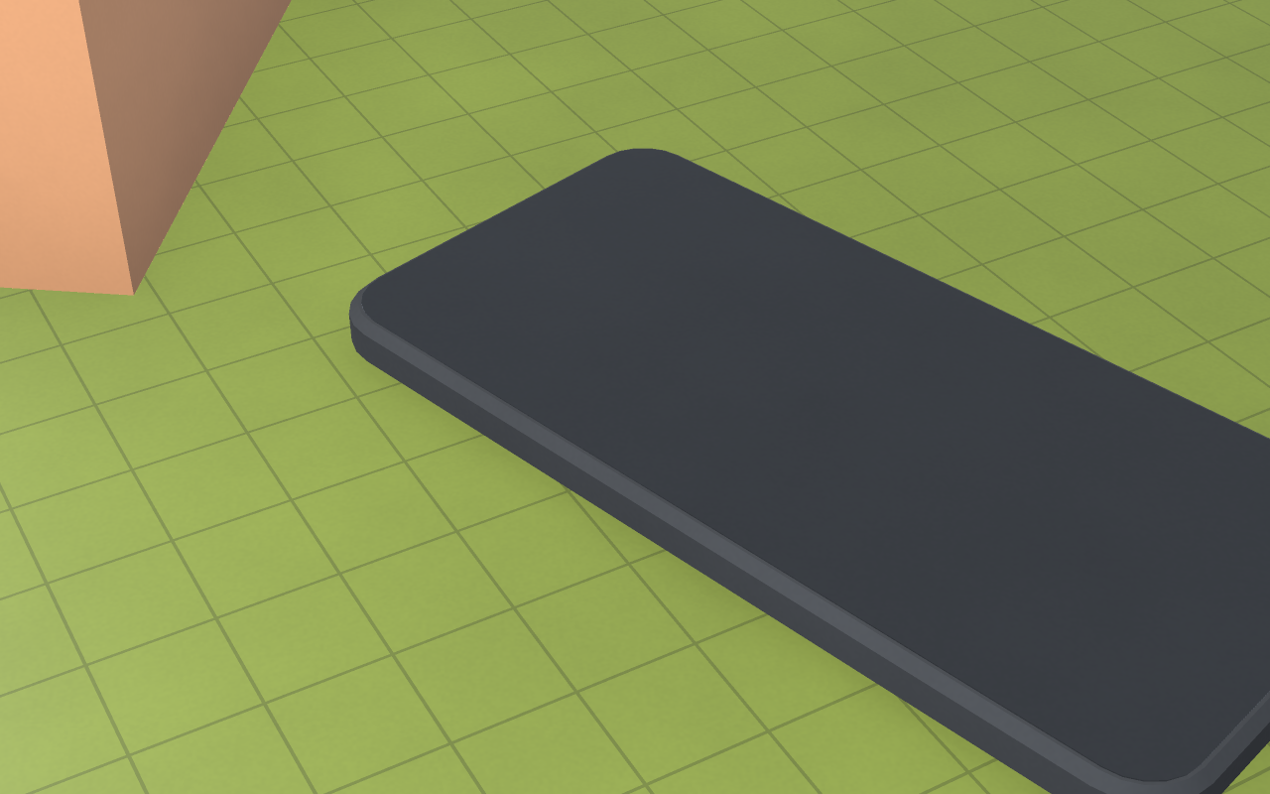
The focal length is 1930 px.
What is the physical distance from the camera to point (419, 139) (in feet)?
1.153

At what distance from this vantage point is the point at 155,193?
0.319 metres

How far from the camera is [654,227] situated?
0.313m

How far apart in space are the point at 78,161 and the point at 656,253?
0.297ft

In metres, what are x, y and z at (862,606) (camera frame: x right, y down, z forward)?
(0.029, 0.026, 0.243)

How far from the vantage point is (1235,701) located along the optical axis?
231mm

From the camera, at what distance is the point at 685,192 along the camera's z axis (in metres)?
0.322

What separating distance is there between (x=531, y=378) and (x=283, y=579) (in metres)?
0.047

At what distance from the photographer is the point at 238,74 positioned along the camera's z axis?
36.2 centimetres

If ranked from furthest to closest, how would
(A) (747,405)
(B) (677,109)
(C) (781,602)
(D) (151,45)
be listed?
1. (B) (677,109)
2. (D) (151,45)
3. (A) (747,405)
4. (C) (781,602)

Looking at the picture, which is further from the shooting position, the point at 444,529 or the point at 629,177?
the point at 629,177

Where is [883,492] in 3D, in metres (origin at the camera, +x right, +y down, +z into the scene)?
(0.034, 0.013, 0.261)

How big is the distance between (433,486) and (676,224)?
0.220ft

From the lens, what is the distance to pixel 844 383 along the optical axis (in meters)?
0.280

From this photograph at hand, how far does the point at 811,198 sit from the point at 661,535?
96 mm

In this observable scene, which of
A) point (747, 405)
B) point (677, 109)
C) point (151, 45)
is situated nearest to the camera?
point (747, 405)

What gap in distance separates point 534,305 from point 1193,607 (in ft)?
0.356

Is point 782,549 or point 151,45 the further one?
point 151,45

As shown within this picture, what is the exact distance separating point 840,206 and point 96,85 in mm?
125

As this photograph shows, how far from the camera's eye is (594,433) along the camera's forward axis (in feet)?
0.888

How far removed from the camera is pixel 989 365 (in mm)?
284

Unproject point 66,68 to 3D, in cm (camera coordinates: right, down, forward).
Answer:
(-8.5, -4.9, 28.7)
